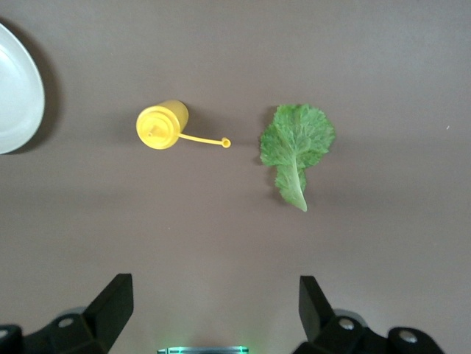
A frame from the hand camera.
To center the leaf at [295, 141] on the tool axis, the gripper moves 4.1 inches right and 3.3 inches up.
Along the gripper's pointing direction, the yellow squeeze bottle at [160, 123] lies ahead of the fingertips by 5.9 inches.
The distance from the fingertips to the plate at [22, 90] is 17.0 inches.
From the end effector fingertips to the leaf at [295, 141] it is 12.8 inches.
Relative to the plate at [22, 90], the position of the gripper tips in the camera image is lower.
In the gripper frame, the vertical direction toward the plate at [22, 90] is up.
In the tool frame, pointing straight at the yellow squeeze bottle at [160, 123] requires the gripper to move up.
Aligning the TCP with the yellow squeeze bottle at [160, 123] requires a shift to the left.
